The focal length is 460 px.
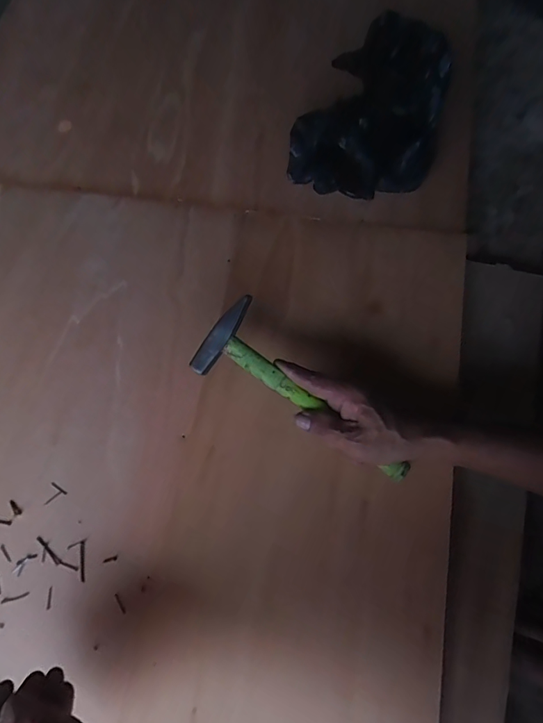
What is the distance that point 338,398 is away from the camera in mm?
424

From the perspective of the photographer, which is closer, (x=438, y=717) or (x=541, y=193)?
(x=438, y=717)

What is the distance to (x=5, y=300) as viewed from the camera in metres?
0.568

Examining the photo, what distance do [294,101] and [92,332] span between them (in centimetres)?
44.0

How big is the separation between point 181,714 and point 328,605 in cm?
16.0

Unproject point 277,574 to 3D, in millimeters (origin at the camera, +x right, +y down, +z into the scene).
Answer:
(6, 209, 446)

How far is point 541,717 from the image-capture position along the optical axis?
44.7 cm

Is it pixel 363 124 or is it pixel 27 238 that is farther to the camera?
pixel 27 238

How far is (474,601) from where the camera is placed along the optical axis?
435 millimetres

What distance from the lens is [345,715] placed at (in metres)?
0.402

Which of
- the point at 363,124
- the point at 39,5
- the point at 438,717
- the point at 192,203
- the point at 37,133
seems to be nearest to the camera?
the point at 438,717

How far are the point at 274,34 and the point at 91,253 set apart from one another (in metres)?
0.426

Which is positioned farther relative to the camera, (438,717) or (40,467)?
(40,467)

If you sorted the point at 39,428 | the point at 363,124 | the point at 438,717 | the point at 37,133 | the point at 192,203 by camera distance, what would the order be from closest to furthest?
the point at 438,717
the point at 363,124
the point at 39,428
the point at 192,203
the point at 37,133

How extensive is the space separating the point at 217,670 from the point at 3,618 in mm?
212

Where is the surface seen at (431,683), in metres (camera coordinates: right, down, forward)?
(0.144, 0.290, 0.403)

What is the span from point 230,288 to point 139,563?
1.024 feet

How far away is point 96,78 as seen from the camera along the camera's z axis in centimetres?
70.4

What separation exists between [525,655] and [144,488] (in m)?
0.420

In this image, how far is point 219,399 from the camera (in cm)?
49.9

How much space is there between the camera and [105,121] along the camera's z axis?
26.17 inches

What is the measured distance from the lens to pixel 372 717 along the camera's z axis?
0.399 meters

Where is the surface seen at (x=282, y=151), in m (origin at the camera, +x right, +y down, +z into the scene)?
(0.016, -0.284, 0.626)
